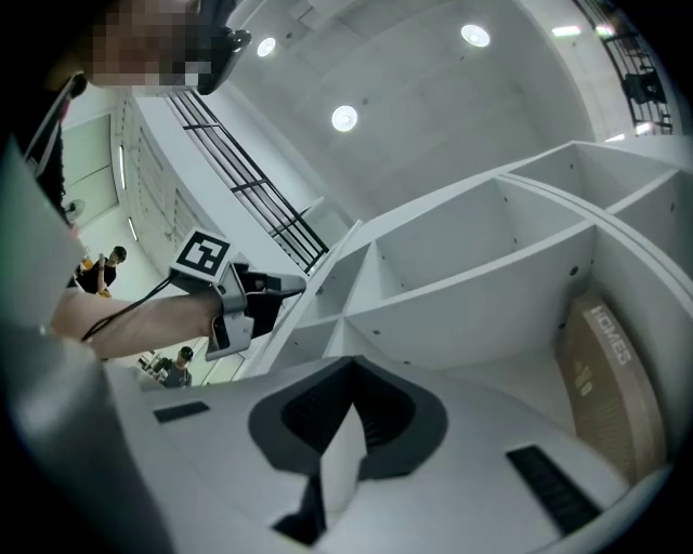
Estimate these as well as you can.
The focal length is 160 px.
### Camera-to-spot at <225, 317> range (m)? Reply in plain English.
The camera depth at the spot at <225, 317> is 0.16m.

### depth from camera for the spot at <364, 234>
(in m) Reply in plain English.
The camera depth at the spot at <364, 234> is 1.97m.

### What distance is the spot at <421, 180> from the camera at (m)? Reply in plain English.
The estimated depth of the spot at <421, 180> from the camera is 3.81m.

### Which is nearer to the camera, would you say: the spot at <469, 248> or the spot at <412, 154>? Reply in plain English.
Between the spot at <469, 248> and the spot at <412, 154>, the one closer to the camera is the spot at <469, 248>.

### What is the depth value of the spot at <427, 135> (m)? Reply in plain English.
From the viewpoint of this photo, the spot at <427, 135> is 3.06m away.

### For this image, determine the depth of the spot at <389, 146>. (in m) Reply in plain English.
The depth of the spot at <389, 146> is 3.45m.

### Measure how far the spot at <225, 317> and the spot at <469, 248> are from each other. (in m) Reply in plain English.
The actual distance between the spot at <225, 317> and the spot at <469, 248> is close to 0.59m.

